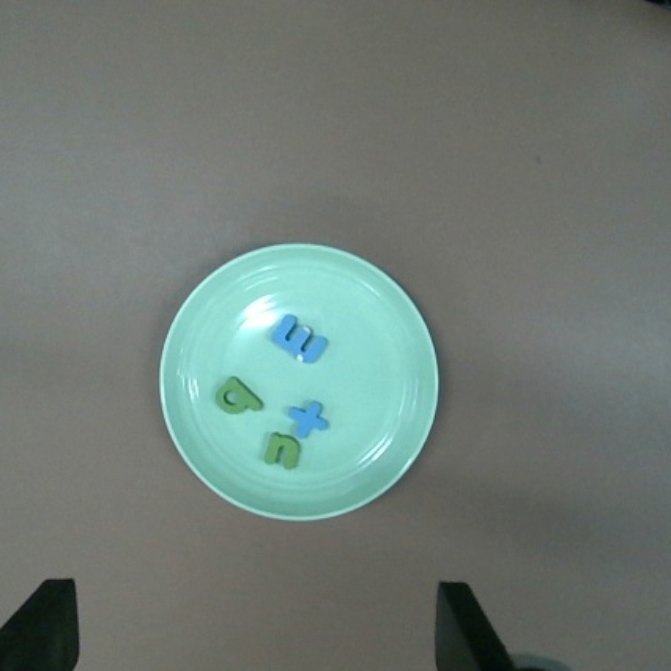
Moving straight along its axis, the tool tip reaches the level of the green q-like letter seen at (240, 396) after thirty centimetres.
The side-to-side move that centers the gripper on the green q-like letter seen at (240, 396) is three centimetres left.
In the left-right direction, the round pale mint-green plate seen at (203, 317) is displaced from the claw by six centimetres left.
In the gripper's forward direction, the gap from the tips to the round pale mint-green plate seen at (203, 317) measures twenty-nine centimetres.
